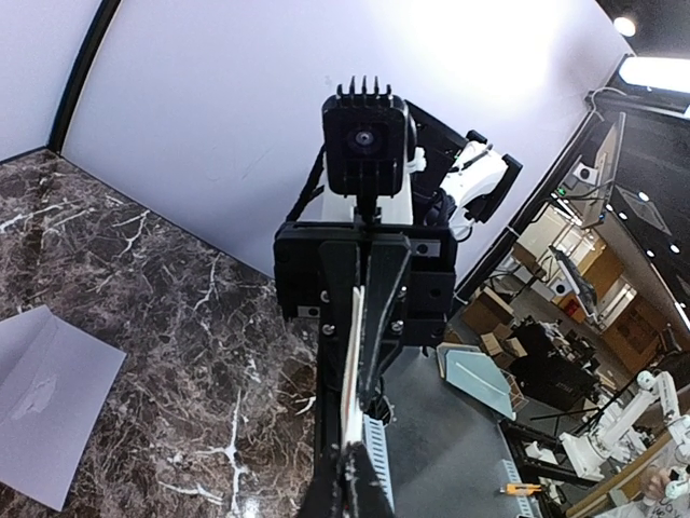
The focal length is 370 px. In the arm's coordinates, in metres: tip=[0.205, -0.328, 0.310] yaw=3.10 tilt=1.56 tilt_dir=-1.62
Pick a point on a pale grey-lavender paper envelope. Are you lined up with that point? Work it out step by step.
Pale grey-lavender paper envelope: at (50, 421)
Going straight down, the gripper lands: below the image
Offset right in the image ≈ -0.157 m
Offset up in the image ≈ 0.115 m
Image right, in the arm's axes = (cos(yaw), sin(yaw)) = (cos(3.10), sin(3.10)) = (-0.999, 0.042)
Image up, in the arm's axes = (-sin(yaw), cos(yaw)) = (-0.042, -0.999)
Move = offset right × image right + offset up × image up = -0.157 × (-0.999, 0.042) + 0.115 × (-0.042, -0.999) = (0.152, -0.121) m
New position = tip + move = (0.205, -0.328) + (0.152, -0.121) = (0.357, -0.449) m
Length of the move = √(0.152² + (-0.121)²) = 0.194 m
Lined up (within 0.02 m)? 0.194 ≥ 0.02, so no
